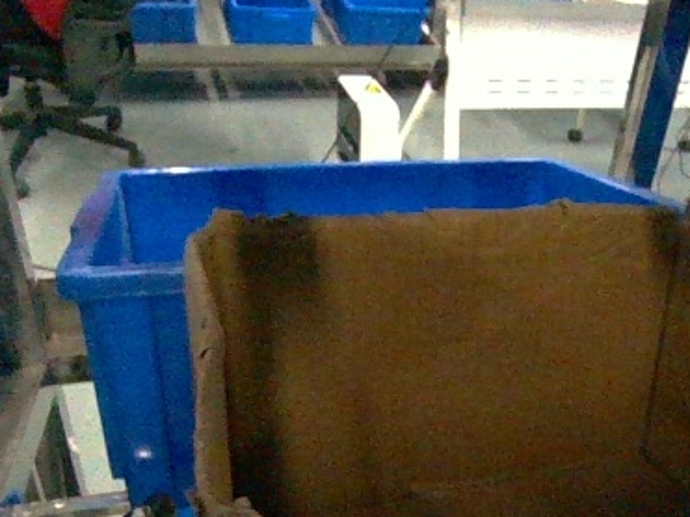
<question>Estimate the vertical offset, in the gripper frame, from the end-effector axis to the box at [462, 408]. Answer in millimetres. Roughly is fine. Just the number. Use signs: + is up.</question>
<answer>-210</answer>
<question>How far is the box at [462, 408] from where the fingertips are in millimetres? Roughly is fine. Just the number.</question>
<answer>382</answer>
